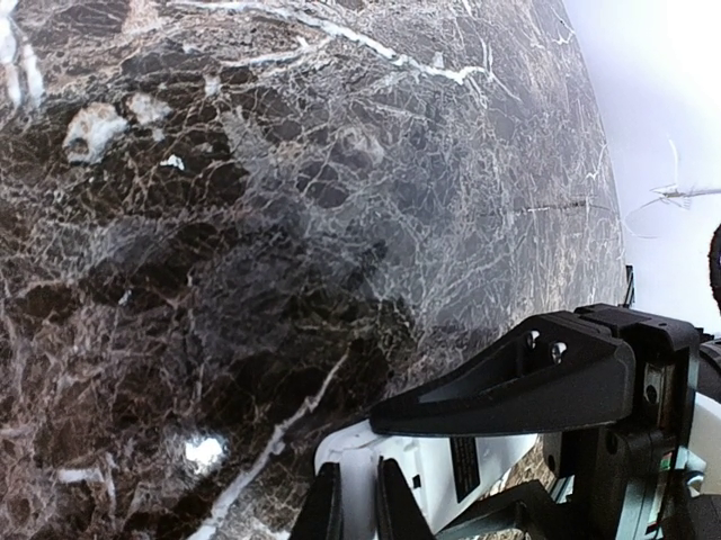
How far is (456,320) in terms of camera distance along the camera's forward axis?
6.59 inches

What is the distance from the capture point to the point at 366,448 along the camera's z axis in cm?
10.6

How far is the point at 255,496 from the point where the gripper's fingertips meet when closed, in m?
0.034

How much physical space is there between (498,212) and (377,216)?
96mm

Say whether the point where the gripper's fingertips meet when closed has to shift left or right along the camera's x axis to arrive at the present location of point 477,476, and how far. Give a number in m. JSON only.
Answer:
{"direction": "right", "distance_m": 0.049}

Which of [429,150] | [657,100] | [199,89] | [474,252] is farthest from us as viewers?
[657,100]

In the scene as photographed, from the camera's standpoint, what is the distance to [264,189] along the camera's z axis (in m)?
0.105

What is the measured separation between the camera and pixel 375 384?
133mm

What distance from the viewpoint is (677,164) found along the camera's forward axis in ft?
1.461

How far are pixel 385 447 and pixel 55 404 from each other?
0.302ft

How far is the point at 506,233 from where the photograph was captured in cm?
20.4

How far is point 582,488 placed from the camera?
11.8 cm

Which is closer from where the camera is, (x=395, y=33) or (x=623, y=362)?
(x=623, y=362)

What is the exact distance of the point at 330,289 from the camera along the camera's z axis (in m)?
0.120

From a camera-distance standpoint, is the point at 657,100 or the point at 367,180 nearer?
the point at 367,180

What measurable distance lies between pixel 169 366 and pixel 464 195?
0.477 feet

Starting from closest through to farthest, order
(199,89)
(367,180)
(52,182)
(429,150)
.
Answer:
(52,182) < (199,89) < (367,180) < (429,150)

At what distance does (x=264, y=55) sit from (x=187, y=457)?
11.8 centimetres

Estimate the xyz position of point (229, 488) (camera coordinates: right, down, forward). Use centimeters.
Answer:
(-3.4, 6.2, 9.4)

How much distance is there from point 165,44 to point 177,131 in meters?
0.026

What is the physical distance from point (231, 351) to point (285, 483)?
47 millimetres

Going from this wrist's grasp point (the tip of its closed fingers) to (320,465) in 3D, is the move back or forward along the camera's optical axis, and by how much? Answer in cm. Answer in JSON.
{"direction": "forward", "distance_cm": 1.7}

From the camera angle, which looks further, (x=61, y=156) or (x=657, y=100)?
(x=657, y=100)

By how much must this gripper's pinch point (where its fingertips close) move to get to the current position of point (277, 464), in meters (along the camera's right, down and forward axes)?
(-0.024, 0.004, 0.013)

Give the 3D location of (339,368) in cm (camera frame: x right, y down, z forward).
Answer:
(-0.4, 3.1, 12.2)

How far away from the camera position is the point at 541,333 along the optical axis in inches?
4.89

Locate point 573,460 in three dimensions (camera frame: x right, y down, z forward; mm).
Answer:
(93, 79, 130)
